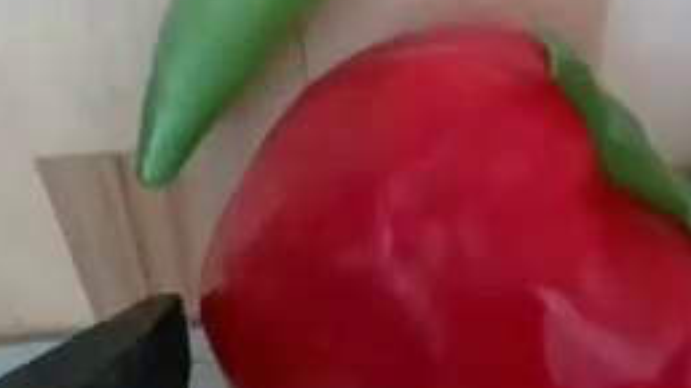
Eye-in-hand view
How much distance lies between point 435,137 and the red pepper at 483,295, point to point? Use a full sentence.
The Euclidean distance from point 435,137 to the red pepper at 483,295 measures 1.7 cm.
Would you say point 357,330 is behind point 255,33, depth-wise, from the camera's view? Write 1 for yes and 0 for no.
0
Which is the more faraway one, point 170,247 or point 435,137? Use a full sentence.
Between point 170,247 and point 435,137, the more distant from the lens is point 170,247.
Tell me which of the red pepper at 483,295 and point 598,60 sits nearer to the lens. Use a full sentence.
Of the red pepper at 483,295 and point 598,60, the shallower in depth is the red pepper at 483,295.
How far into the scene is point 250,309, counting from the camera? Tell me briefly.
From the lens, point 250,309 is about 9.5 cm away.
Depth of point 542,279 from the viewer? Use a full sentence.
From the viewpoint of this photo, point 542,279 is 8.3 cm away.
